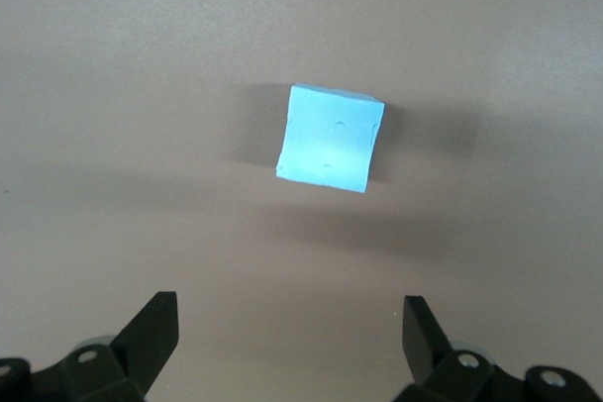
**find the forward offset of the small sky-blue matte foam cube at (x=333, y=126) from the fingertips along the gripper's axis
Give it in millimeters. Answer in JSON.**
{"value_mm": 90}

